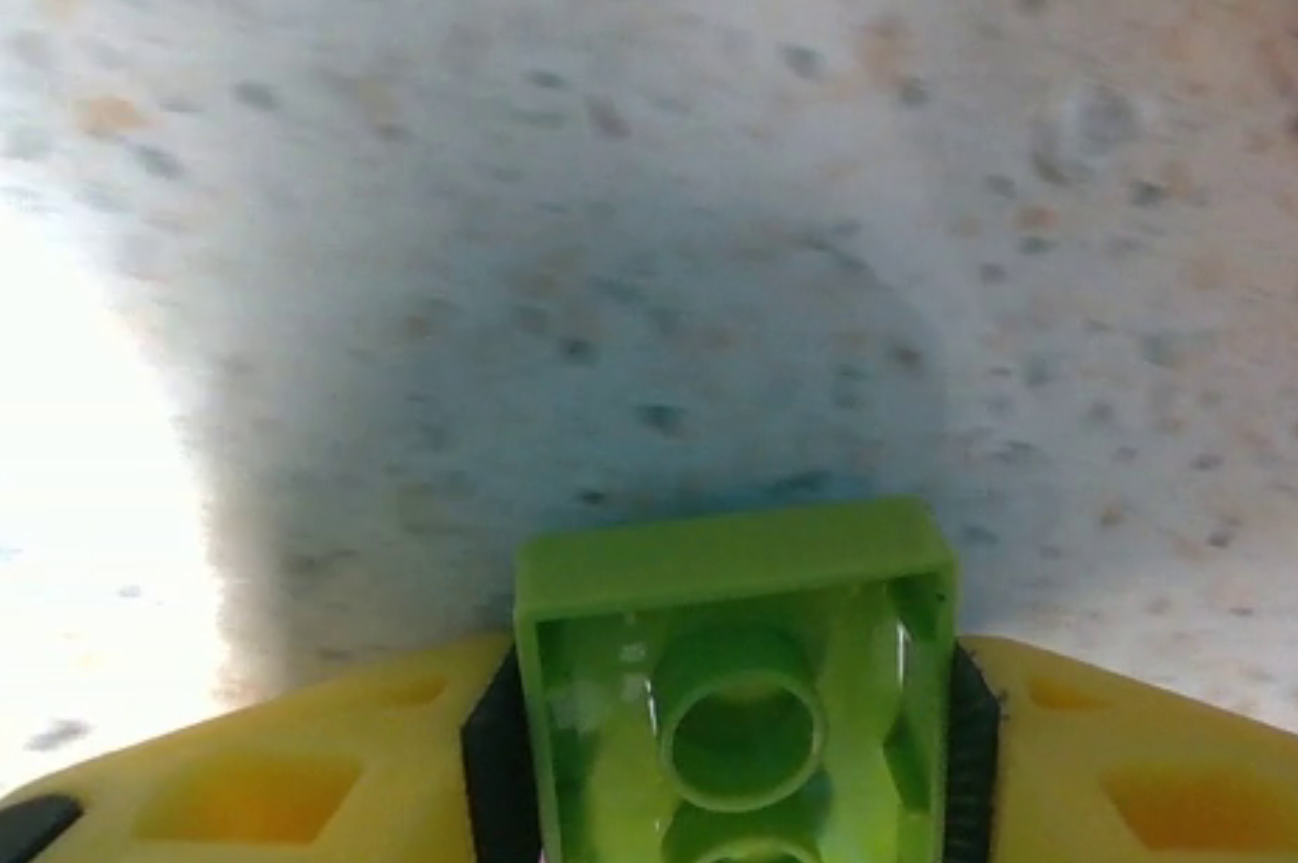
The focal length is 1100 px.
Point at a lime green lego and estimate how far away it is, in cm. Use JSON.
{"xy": [733, 671], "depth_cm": 7.8}
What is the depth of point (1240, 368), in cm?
9.7
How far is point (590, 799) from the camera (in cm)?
8.5
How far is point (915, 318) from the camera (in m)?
0.089
